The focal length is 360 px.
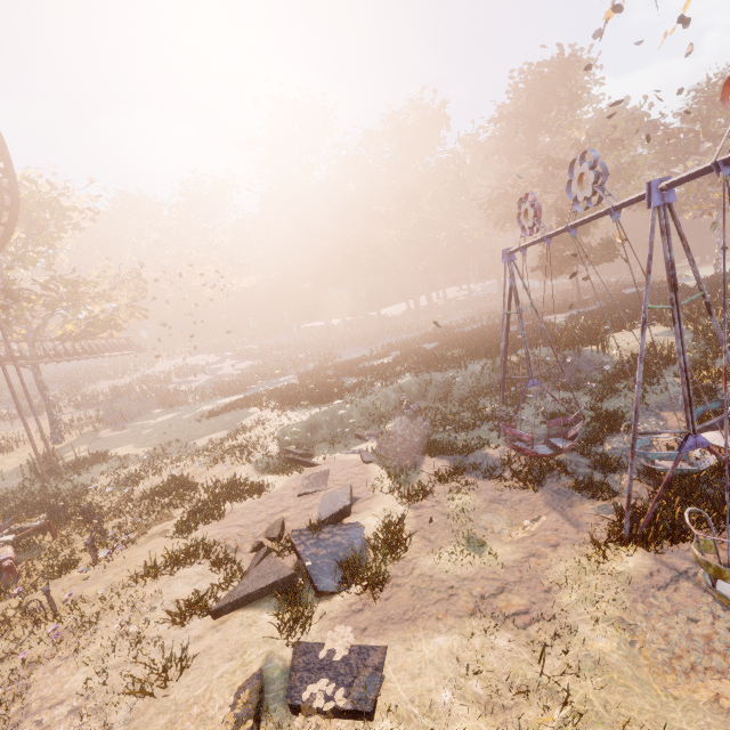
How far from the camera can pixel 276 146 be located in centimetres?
6450

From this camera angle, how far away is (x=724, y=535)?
645cm

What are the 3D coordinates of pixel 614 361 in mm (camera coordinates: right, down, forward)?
(10925, -175, 16000)

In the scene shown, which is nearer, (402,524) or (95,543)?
(402,524)

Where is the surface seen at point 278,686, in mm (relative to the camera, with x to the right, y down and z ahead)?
(-1355, 5051, 5742)

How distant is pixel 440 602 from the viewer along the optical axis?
654 centimetres

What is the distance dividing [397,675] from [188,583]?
18.3ft

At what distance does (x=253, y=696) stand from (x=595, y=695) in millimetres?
4661

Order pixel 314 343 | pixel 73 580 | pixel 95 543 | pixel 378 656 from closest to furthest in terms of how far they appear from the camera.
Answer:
pixel 378 656
pixel 73 580
pixel 95 543
pixel 314 343

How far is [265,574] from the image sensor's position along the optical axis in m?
7.98

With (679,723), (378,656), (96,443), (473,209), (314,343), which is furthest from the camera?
(473,209)

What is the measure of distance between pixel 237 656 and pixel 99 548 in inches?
302

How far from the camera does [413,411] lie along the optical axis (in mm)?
18219

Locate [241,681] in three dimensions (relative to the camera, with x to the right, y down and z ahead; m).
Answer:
(-2.03, 5.19, 5.98)

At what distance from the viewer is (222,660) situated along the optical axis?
648cm

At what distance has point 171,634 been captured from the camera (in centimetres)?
731

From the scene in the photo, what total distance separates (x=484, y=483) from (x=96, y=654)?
30.7 ft

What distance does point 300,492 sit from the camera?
12.2 meters

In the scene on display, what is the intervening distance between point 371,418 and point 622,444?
35.1ft

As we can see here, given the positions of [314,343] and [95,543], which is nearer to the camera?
[95,543]

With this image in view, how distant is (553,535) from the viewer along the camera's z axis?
7531mm

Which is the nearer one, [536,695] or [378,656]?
[536,695]

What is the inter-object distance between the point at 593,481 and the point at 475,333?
82.5 ft
